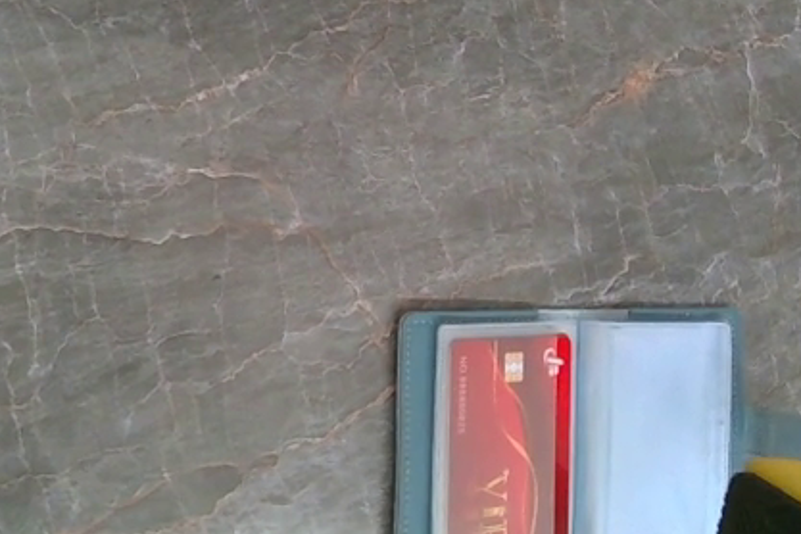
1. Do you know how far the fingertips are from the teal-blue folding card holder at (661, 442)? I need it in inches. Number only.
9.7
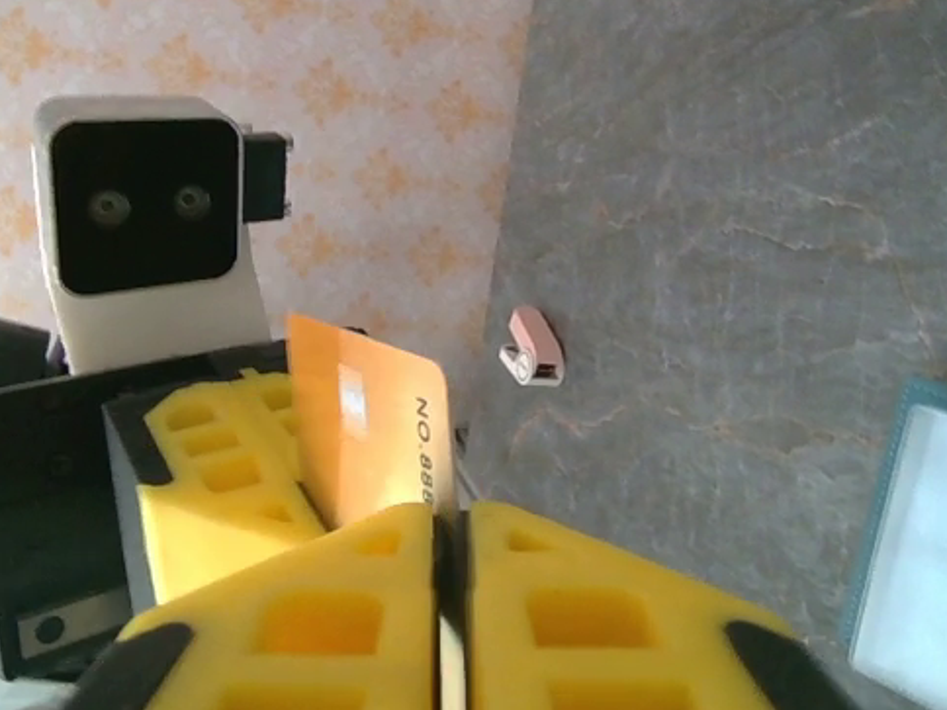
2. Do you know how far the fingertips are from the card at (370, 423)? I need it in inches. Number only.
0.8
